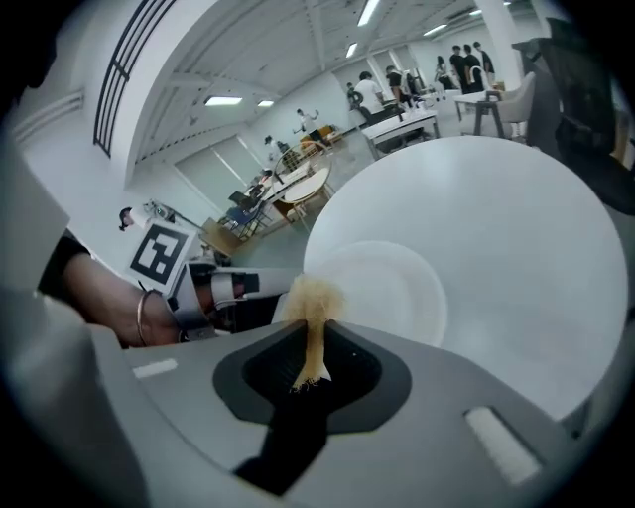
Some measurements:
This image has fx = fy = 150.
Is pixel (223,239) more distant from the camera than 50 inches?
Yep.
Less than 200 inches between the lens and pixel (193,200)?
Yep.
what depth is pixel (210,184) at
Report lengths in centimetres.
308.8 centimetres.
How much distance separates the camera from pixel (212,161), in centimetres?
322.9 centimetres.
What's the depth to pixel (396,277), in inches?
6.2 inches.
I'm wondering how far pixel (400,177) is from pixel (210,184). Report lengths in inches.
166.9 inches.
